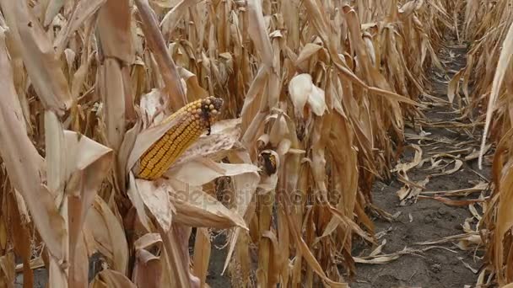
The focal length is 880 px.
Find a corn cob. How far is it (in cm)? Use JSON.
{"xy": [179, 136], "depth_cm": 131.9}
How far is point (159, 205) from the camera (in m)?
1.318
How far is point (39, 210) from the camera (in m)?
1.185
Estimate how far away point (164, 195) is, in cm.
133.8
